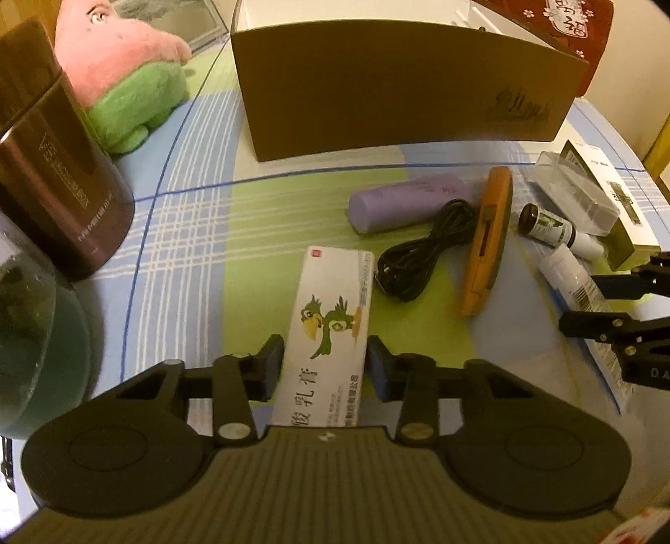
1. How far is the spot at 290,226 from the spot at 281,370? Measure in cm.
11.0cm
2. Tell me how far into the scene the spot at 132,69 sits, measured from the camera. Measure in cm.
20.2cm
3. How far away does the spot at 159,247 sit from the point where this was shot? Measure in cm.
20.7cm
4. The spot at 197,356 is further than the spot at 281,370 by how much? Measure in cm.
3.2cm
5. What distance is the spot at 290,226 from the camera at? Measure in cm.
21.5cm
6. Can you measure the spot at 132,69 to the spot at 100,83? Measure in cm.
3.3cm
7. Calculate the distance from the spot at 197,356 to the spot at 159,247. Measure in cm.
9.1cm
8. Judge whether the spot at 295,85 lies more than 9cm away from the camera.
Yes
